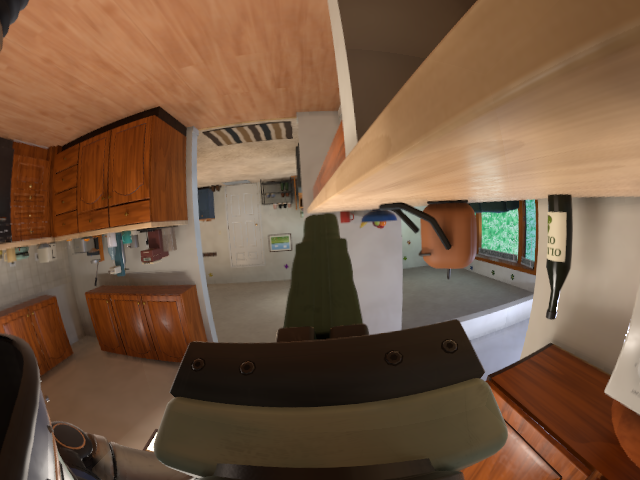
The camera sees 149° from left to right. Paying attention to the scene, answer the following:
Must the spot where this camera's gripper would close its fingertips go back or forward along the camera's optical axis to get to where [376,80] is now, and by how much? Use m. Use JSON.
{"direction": "forward", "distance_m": 0.186}

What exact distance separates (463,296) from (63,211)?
5.426 meters

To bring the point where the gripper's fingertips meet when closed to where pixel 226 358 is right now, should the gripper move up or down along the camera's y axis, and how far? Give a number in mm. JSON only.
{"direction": "down", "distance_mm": 42}

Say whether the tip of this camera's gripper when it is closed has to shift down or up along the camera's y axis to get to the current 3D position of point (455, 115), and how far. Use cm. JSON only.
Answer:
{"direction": "up", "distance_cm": 3.4}

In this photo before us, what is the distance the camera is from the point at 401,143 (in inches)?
4.71

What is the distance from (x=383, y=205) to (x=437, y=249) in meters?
0.229

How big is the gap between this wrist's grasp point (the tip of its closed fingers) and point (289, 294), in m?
0.081

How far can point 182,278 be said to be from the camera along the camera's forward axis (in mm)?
1997

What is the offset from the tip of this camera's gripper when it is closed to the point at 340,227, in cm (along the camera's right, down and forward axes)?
(17.3, -9.6, 190.0)

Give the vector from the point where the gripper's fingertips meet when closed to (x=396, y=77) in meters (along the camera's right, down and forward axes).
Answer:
(0.136, -0.280, 0.188)

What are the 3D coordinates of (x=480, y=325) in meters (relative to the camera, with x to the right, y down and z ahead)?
(1.868, 0.995, 2.302)

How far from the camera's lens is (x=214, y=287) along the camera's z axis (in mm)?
5486

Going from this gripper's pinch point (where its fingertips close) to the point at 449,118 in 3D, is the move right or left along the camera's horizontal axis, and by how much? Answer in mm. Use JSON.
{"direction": "right", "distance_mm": 47}

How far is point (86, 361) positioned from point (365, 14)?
125.07 inches

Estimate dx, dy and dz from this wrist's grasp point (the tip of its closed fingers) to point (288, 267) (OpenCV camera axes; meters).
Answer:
(-0.774, 0.685, 5.773)

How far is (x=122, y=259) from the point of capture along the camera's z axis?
1715mm

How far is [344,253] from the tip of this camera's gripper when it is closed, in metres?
0.055

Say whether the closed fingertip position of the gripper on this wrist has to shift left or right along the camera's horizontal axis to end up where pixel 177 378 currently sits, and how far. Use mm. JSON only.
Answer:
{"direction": "left", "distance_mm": 40}

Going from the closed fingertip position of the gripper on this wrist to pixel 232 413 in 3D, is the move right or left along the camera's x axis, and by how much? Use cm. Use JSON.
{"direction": "left", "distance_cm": 2.1}

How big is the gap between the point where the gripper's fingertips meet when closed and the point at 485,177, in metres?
0.169
